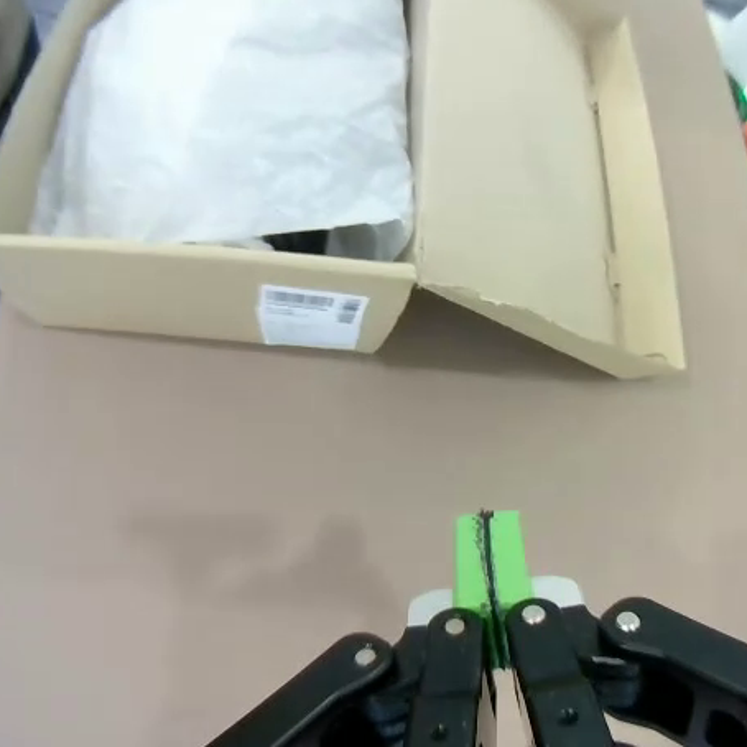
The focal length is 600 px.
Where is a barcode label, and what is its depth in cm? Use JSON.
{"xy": [298, 318], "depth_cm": 28.8}
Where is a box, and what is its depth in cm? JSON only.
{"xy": [542, 232], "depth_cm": 34.9}
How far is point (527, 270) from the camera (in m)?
0.327
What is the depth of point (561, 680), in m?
0.084
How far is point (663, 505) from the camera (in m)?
0.397
